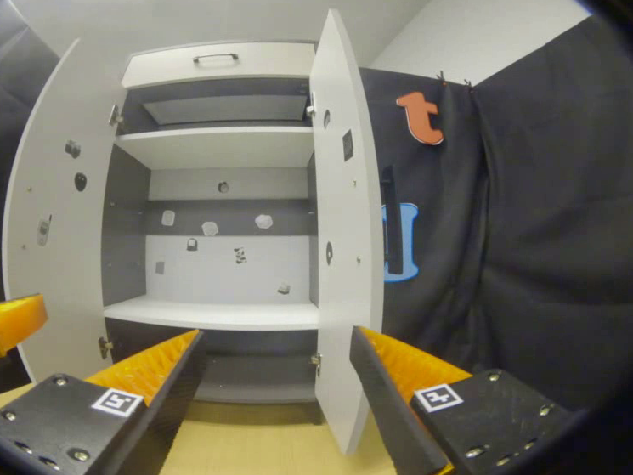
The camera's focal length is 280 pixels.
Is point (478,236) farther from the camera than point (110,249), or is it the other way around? point (478,236)
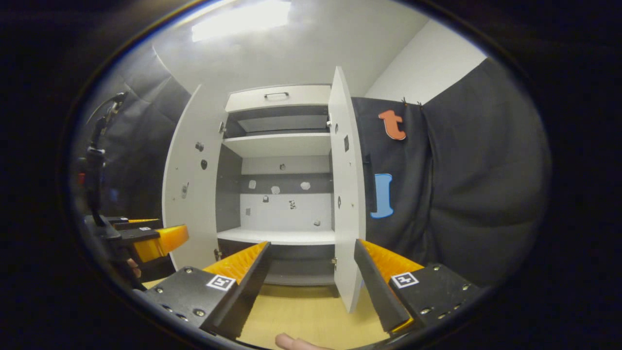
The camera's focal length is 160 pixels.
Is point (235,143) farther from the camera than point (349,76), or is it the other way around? point (349,76)
